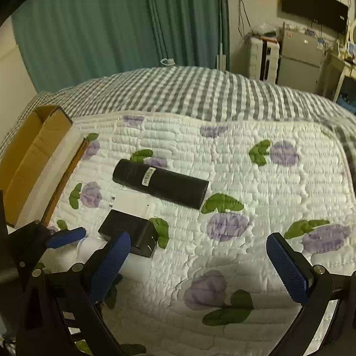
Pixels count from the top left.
the grey checked blanket at (199,90) distance to camera: 29.5 cm
object width the power bank at (161,183): 4.0 cm
the small fridge at (300,60) observed depth: 100.8 cm
viewer distance to the power bank at (161,183): 22.3 cm
